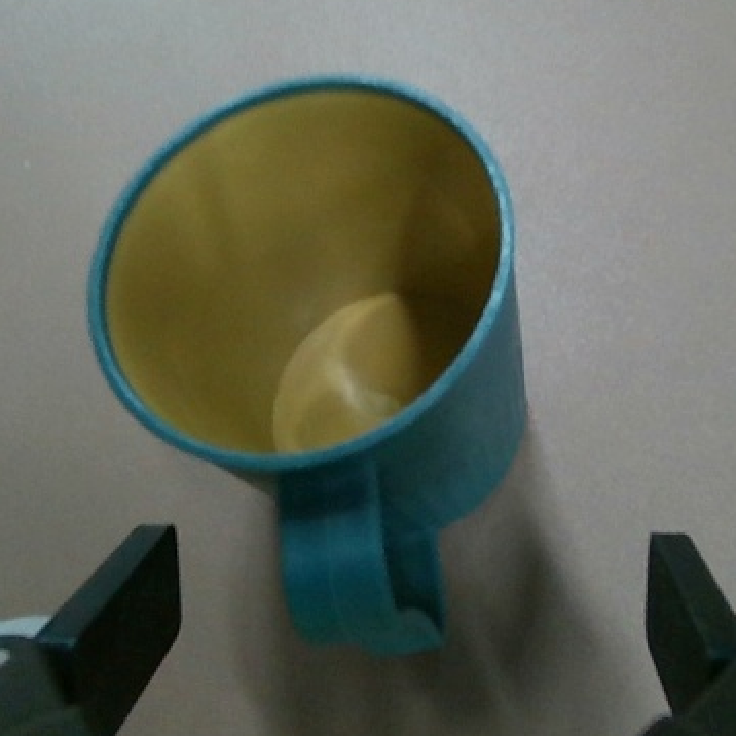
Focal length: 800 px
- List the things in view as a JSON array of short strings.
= ["blue mug with a yellow inside", "two black gripper fingers", "pale object partly hidden at the left edge"]
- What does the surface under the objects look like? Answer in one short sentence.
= It is a plain, smooth, greyish-beige surface.
- Determine how far the end effector tips are from the cup at pixel [313, 307]. (in mm) Leave out the unit.
= 93
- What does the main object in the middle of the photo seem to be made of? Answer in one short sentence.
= It seems to be made of plastic.
